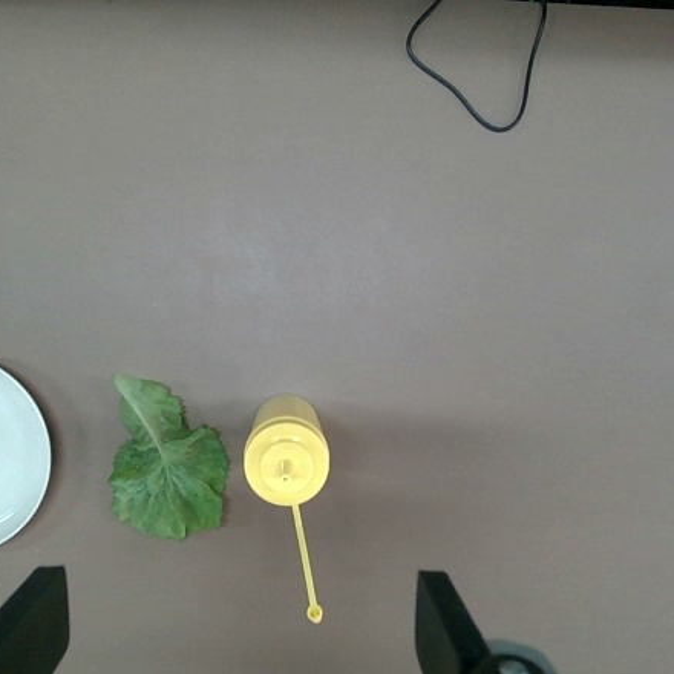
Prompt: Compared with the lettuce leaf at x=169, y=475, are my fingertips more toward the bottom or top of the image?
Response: Bottom

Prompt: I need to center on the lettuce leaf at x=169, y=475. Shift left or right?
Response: Left

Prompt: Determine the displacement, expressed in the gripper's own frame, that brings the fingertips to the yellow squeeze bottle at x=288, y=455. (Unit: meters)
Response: Right by 0.014 meters, down by 0.028 meters and forward by 0.245 meters

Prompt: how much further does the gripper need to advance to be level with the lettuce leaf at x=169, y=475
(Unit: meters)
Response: 0.402 meters

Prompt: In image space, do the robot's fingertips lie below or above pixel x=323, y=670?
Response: Above

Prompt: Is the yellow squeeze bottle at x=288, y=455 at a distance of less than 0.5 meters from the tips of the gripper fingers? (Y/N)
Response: Y

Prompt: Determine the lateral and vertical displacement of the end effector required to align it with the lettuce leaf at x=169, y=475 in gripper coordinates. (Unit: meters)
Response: Left by 0.099 meters and down by 0.089 meters

